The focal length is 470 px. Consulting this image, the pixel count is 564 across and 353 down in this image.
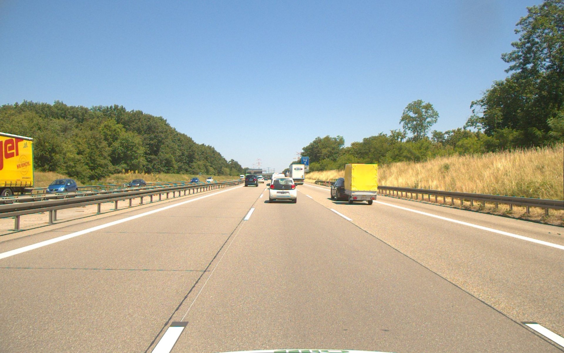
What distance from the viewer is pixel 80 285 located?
21.7 ft

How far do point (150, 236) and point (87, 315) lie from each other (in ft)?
22.6

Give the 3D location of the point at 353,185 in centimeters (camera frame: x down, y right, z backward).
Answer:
(64, 369, -2606)

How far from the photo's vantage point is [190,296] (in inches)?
239

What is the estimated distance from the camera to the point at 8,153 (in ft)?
89.4

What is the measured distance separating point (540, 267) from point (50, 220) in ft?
48.2

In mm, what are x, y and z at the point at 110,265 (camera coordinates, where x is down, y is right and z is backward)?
(1497, -3019, -8115)

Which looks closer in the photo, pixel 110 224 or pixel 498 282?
pixel 498 282

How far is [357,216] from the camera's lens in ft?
62.8

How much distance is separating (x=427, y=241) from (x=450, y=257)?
234cm

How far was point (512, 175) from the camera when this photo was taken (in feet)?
83.0

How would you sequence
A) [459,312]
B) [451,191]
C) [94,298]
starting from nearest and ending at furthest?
[459,312], [94,298], [451,191]

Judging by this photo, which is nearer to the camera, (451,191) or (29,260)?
(29,260)

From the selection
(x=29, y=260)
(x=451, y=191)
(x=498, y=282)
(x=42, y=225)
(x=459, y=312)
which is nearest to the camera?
(x=459, y=312)

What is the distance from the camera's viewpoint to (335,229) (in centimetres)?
1412

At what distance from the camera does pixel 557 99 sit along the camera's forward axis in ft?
156

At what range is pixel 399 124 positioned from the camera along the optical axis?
77.7 meters

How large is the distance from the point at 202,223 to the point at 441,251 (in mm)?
8196

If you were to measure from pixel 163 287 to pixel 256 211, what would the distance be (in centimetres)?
1473

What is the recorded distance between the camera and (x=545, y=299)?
6142 mm

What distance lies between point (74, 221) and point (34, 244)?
538 cm

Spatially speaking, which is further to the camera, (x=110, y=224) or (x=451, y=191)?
(x=451, y=191)

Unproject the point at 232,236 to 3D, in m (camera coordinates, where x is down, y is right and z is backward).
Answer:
(1.54, -1.39, -12.21)
